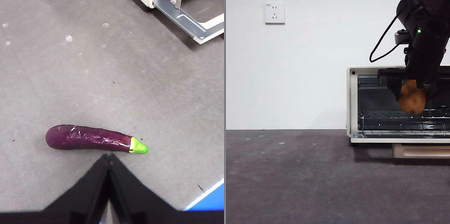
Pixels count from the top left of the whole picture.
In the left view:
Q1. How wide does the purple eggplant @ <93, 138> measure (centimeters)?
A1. I'd put it at 3.3 cm.

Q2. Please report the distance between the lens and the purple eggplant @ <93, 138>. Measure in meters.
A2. I'd say 0.399 m.

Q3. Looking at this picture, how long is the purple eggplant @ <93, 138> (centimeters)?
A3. 15.3 cm end to end.

